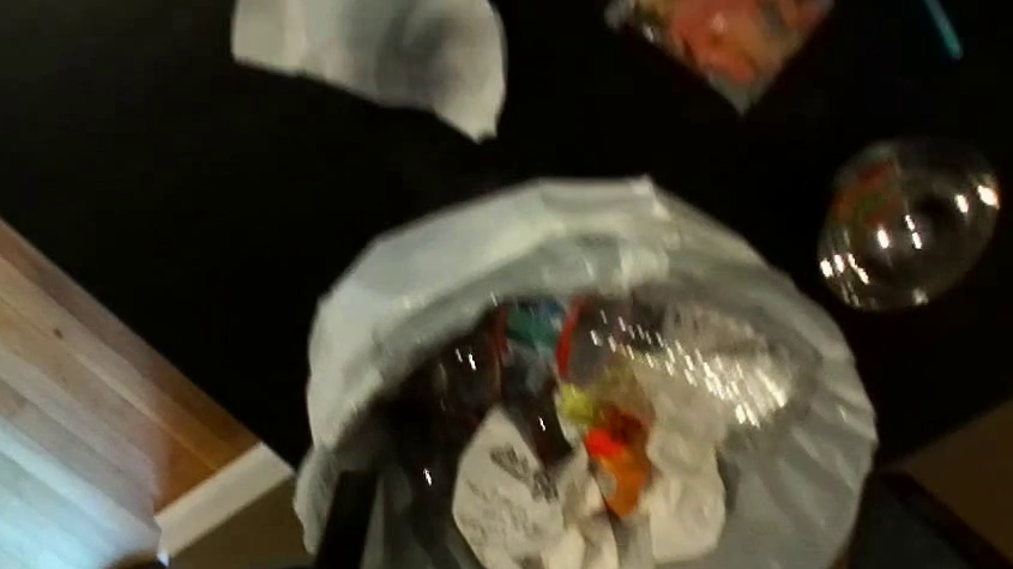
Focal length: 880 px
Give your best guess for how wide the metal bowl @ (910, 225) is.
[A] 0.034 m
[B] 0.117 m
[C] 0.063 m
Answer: B
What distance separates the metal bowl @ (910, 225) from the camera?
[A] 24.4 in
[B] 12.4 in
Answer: A
